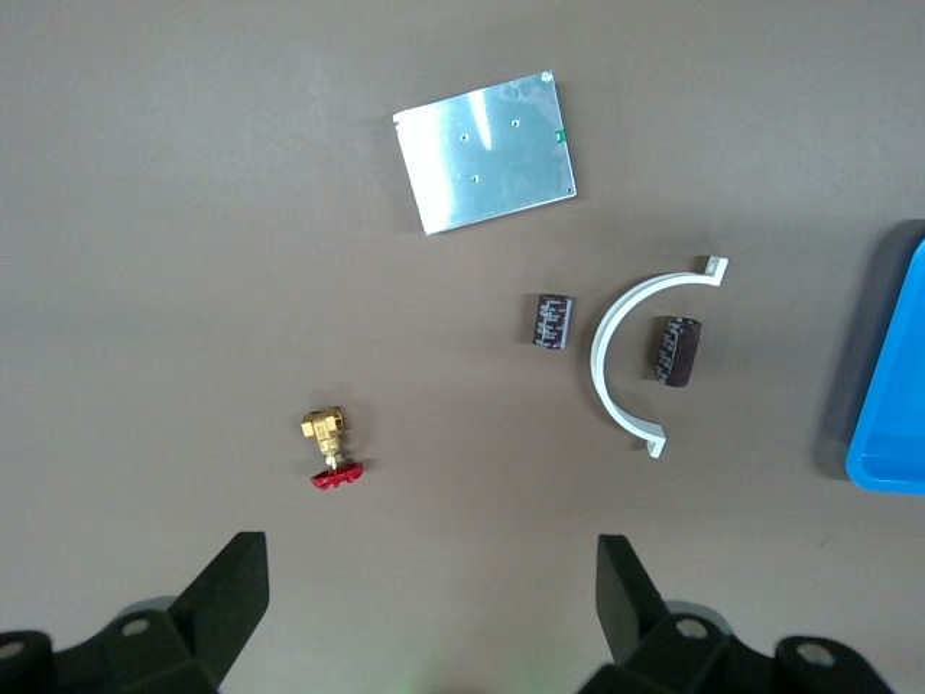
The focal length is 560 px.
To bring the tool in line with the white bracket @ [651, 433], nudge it right.
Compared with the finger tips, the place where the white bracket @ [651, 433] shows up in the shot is higher.
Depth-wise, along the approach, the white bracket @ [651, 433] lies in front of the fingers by 37.2 cm.
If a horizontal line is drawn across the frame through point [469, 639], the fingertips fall above it.
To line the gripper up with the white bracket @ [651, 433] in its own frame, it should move 18.7 cm right and 4.7 cm down.
